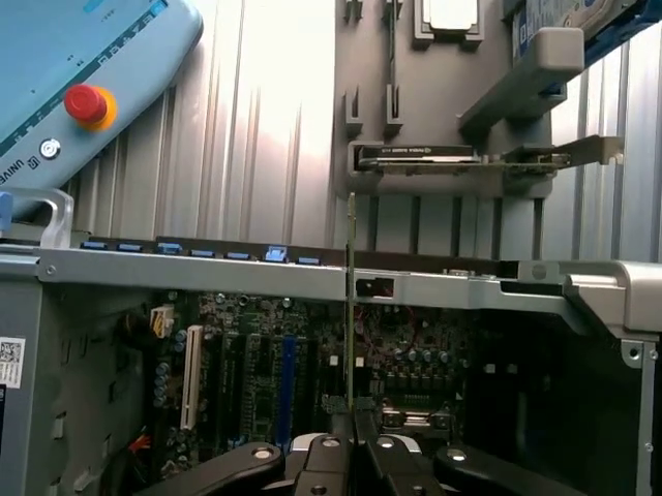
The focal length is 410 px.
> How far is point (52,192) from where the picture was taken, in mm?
241 millimeters.
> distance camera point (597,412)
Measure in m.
0.260 meters.
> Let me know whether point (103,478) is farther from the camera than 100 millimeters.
Yes.
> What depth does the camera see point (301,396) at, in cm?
35.8 centimeters.
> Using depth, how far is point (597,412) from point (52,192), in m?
0.367 meters.
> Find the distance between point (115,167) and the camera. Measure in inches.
14.8 inches.
